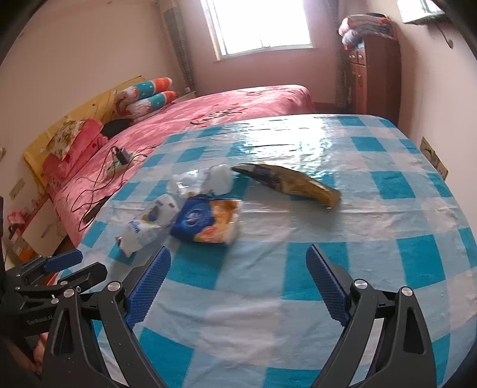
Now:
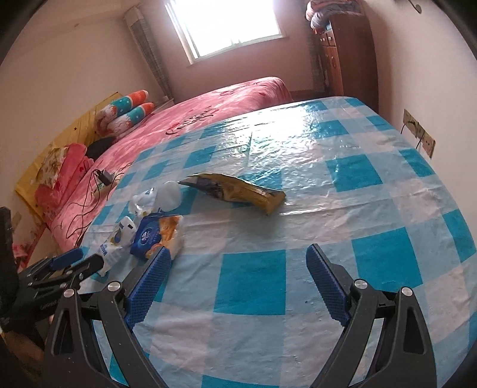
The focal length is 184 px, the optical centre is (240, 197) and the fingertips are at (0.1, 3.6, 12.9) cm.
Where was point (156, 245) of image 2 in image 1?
[209, 228]
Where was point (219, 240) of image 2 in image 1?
[281, 229]
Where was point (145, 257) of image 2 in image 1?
[193, 240]
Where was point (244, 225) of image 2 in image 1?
[305, 217]
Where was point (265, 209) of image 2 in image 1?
[327, 204]
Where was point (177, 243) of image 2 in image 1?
[234, 228]
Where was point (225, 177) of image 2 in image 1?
[286, 170]
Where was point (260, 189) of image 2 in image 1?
[323, 186]
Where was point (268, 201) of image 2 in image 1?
[330, 197]
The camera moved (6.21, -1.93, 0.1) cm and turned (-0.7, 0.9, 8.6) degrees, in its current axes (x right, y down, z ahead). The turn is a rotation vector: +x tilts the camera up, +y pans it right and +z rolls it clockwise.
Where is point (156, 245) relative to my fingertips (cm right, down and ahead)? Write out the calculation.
Match in image 1: (209, 228)
Lens distortion: too large to triangulate
Depth by eye ~ 18.3 cm
Right of the camera ~ -9.2 cm
Down from the camera ~ 5.3 cm
From the fingertips = (right, down, depth) - fingertips = (-9.2, 5.3, 18.3) - (0.1, 3.6, 12.9) = (-9.3, 1.7, 5.4) cm
Would the fingertips close on that exact spot? no
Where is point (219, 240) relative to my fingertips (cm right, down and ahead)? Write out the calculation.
Match in image 1: (281, 229)
Lens distortion: small
Corrected for the turn = (281, 229) rotated by (0.7, -0.9, -8.6) degrees = (282, 220)
Parallax in x = 282 - 219 = 63 px
Pixels from centre = 282 - 240 = 42 px
Depth = (focal length * move right - pixels from centre * move ahead) / parallax = (184 * 6.21 - 42 * 0.1) / 63 = (1142.64 - 4.2) / 63 = 1138.44 / 63 = 18.1 cm
Right of the camera ~ -2.1 cm
Down from the camera ~ 4.4 cm
From the fingertips = (right, down, depth) - fingertips = (-2.1, 4.4, 18.1) - (0.1, 3.6, 12.9) = (-2.2, 0.8, 5.2) cm
Would the fingertips close on that exact spot? no
